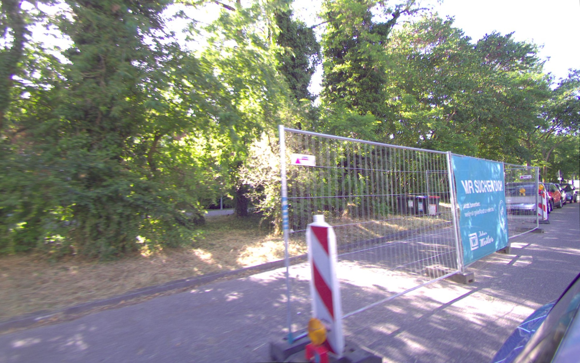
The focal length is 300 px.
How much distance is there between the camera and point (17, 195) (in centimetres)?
454

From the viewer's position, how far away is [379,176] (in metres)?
12.0

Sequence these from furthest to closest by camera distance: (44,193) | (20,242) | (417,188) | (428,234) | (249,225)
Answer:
(417,188) > (249,225) > (428,234) > (20,242) > (44,193)

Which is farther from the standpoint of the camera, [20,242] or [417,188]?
[417,188]

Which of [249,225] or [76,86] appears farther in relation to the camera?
[249,225]

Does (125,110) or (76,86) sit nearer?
(76,86)

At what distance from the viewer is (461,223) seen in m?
4.79

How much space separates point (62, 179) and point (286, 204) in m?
5.22

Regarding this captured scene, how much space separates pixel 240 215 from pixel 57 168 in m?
8.83

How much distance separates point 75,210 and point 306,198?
5.46 meters

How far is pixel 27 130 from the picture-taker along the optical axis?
552 centimetres

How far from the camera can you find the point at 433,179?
14.7 ft

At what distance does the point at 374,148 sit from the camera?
38.2 feet

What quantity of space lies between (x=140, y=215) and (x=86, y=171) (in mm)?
1378

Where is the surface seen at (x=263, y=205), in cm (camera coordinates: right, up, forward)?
(-65, -75, 864)

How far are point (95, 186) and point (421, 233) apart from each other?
897 centimetres

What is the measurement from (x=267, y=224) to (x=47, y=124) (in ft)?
20.7

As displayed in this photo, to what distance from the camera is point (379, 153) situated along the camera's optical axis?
12182 millimetres

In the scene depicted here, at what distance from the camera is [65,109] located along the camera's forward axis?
19.0 ft

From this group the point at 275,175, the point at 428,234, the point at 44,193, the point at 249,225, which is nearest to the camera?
the point at 44,193

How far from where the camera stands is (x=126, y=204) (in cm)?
549

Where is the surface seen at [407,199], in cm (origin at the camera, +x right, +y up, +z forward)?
(567, -98, 1398)

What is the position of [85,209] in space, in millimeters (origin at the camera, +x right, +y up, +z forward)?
(-3928, -598, 5871)
